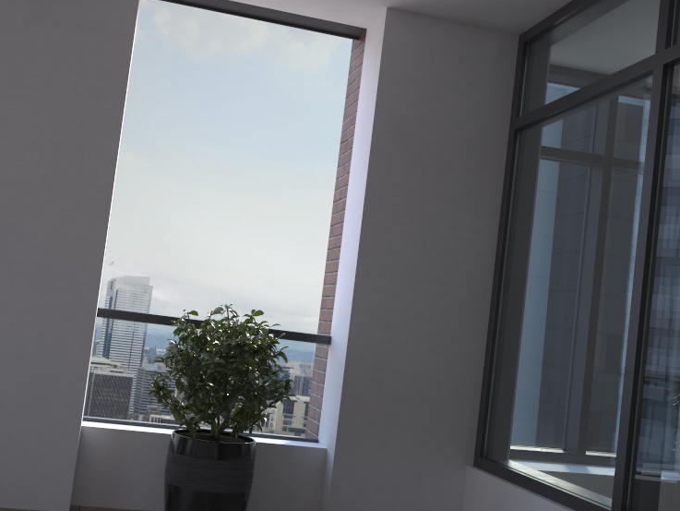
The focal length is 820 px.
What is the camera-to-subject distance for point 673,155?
10.8 feet

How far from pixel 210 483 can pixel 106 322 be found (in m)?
1.10

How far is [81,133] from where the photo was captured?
13.1 ft

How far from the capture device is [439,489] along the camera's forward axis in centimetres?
441

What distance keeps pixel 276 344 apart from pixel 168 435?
79 centimetres

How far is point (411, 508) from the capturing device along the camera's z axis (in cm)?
435

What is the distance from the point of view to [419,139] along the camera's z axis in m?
4.50

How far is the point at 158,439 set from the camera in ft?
13.6

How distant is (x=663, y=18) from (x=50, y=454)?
3.36 m

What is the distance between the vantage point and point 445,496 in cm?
441

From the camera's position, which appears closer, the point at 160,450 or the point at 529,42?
the point at 160,450

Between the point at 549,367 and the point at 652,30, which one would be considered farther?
the point at 549,367

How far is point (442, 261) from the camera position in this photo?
449 cm

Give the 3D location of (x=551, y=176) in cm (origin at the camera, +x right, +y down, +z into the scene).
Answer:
(105, -39, 417)

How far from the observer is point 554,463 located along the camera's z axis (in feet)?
12.3

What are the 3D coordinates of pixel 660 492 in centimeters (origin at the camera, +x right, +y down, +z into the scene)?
(118, 87, 307)

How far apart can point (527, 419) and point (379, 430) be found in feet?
2.53

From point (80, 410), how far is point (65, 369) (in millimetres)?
218

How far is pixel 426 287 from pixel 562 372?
92 centimetres

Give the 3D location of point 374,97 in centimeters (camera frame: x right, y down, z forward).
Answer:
(18, -85, 448)

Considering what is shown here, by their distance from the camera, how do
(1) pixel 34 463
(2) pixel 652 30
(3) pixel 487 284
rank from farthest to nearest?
(3) pixel 487 284, (1) pixel 34 463, (2) pixel 652 30

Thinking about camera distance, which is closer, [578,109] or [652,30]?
[652,30]

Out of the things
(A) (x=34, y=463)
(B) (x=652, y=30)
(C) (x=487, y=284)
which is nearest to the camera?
(B) (x=652, y=30)
